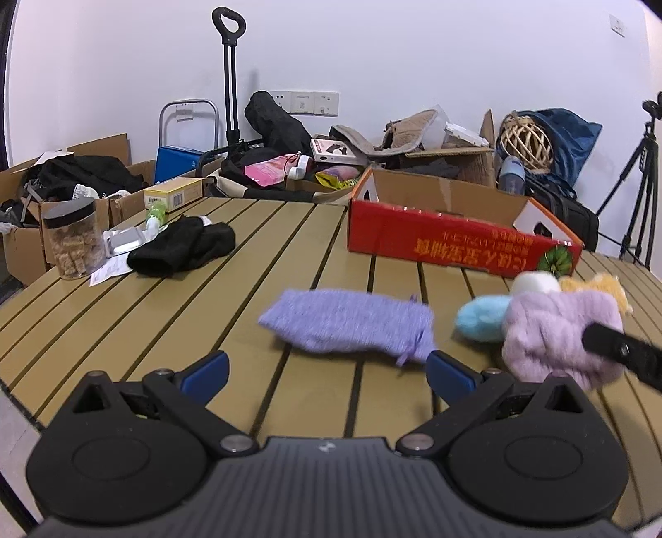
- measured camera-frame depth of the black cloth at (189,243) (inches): 14
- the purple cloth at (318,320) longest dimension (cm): 13
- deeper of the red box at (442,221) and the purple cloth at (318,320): red box
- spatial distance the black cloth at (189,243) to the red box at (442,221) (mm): 307
